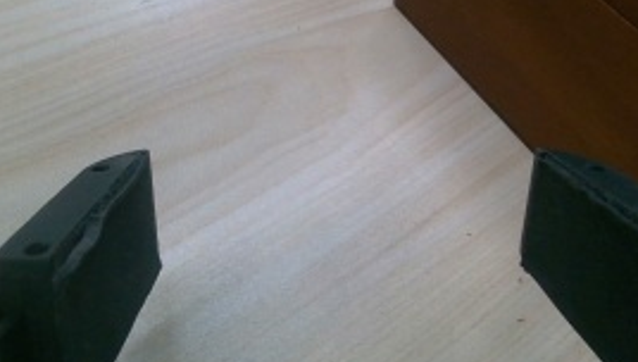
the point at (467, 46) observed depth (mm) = 171
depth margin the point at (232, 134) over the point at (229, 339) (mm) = 26
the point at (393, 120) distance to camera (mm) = 164
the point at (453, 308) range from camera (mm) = 139
